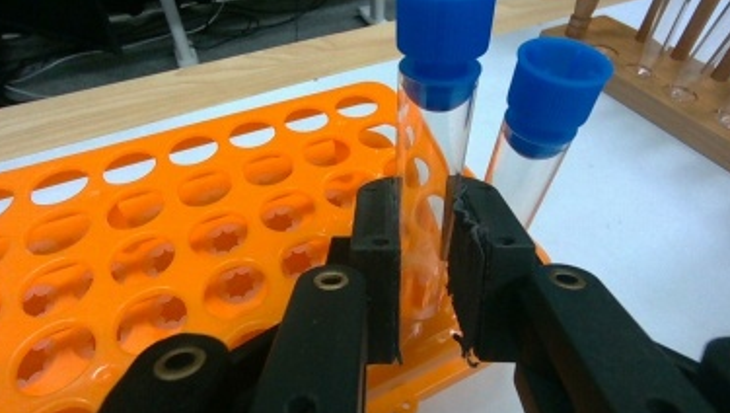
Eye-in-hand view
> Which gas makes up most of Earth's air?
Nitrogen makes up most of Earth's air.
> The blue cap at (440, 80) — depth in mm? A rough figure will do.
60
> Depth reading at the orange rack at (166, 250) in mm? A rough figure will do.
133
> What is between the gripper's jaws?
A clear tube with a blue cap.
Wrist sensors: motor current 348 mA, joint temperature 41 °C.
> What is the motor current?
The motor current is 348 mA.
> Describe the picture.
A black gripper holds a clear, blue-capped tube by an orange rack with round holes, with another capped tube beside it and a wooden rack of glass tubes in the background.
